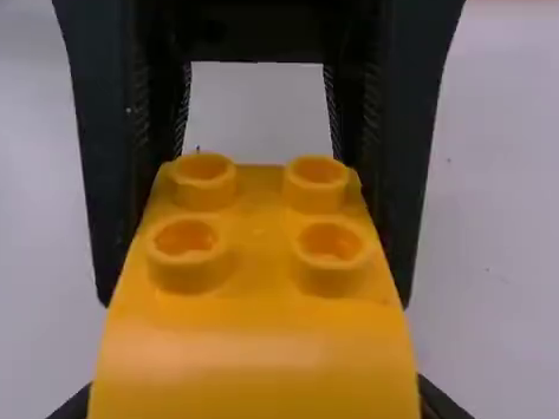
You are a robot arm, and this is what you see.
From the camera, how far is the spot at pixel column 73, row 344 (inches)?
4.6 inches.
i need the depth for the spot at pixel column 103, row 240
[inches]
2.5 inches.
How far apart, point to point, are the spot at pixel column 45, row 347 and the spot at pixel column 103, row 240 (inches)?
2.8 inches.
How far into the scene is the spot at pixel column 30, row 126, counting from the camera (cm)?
20.4 centimetres.
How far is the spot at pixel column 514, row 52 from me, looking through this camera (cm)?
27.9 centimetres.
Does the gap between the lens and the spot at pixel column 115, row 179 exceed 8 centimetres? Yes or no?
No.
